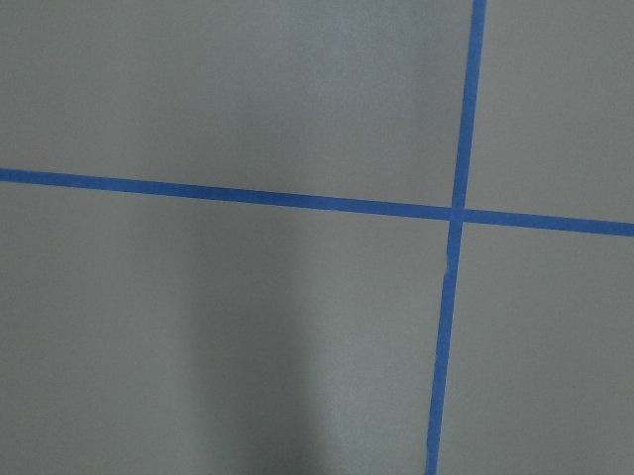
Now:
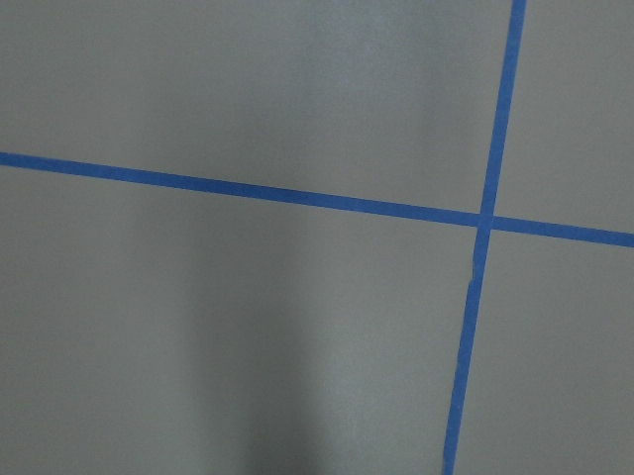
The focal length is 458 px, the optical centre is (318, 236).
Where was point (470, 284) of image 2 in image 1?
[445, 277]
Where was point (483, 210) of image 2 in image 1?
[455, 203]
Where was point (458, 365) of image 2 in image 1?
[437, 357]
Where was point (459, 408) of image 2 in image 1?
[440, 399]
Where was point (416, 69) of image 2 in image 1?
[383, 69]
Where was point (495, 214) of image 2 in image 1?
[466, 207]
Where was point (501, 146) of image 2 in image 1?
[469, 141]
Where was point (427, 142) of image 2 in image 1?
[397, 140]
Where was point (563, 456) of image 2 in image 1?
[544, 443]
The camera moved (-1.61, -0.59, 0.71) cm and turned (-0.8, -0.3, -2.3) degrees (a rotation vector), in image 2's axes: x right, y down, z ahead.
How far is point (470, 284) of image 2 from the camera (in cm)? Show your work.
In image 1: (445, 277)
Lens distortion: small
Without the rotation = (445, 277) rotated by (0.8, 0.3, 2.3) degrees = (446, 276)
Disparity in x = 446 - 470 = -24 px
Pixels from centre = 446 - 318 = 128 px
Depth = (focal length * move right - pixels from centre * move ahead) / disparity = (458 * (-1.61) - 128 * 0.71) / (-24) = (-737.38 - 90.88) / (-24) = -828.26 / (-24) = 34.5 cm
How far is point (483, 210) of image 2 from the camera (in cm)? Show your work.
In image 1: (455, 203)
Lens distortion: small
Without the rotation = (455, 203) rotated by (0.8, 0.3, 2.3) degrees = (459, 202)
Disparity in x = 459 - 483 = -24 px
Pixels from centre = 459 - 318 = 141 px
Depth = (focal length * move right - pixels from centre * move ahead) / disparity = (458 * (-1.61) - 141 * 0.71) / (-24) = (-737.38 - 100.11) / (-24) = -837.49 / (-24) = 34.9 cm
